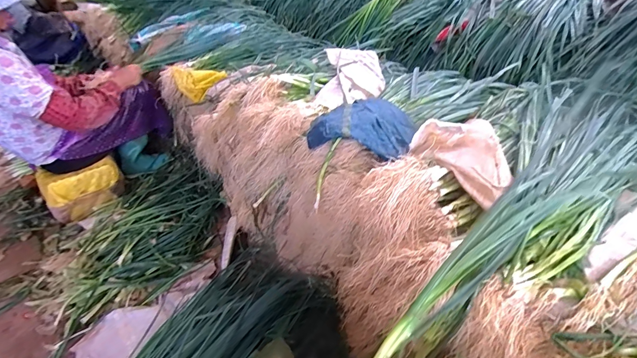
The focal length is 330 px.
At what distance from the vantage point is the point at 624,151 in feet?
2.294

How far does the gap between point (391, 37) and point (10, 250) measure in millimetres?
1955

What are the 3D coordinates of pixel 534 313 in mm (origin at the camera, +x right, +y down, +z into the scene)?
(338, 211, 518)

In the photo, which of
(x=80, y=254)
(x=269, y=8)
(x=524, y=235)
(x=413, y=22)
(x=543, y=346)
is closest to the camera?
(x=543, y=346)

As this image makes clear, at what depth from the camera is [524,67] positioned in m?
1.211

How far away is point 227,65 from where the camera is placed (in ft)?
4.801

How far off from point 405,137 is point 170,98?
44.12 inches

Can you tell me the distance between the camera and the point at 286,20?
8.347 ft

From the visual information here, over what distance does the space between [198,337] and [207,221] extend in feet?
1.768

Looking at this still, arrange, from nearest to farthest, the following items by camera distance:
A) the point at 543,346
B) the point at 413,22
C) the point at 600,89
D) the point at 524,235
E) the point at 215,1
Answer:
the point at 543,346 < the point at 524,235 < the point at 600,89 < the point at 413,22 < the point at 215,1

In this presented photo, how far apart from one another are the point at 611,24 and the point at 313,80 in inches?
38.17

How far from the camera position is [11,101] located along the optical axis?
1.051 m

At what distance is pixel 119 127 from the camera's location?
148.5cm

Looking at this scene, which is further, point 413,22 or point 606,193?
point 413,22

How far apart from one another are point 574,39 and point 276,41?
124.4 cm

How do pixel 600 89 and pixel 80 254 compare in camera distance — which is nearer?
pixel 600 89

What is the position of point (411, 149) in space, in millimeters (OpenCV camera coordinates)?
(196, -63, 697)

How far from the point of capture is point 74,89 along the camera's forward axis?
1430mm

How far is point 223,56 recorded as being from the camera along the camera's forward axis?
1.532 m

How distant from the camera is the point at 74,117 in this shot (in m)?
1.177

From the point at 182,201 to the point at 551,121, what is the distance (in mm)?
1287

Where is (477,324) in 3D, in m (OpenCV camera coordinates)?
(0.254, 0.232, 0.526)

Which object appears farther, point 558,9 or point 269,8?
point 269,8
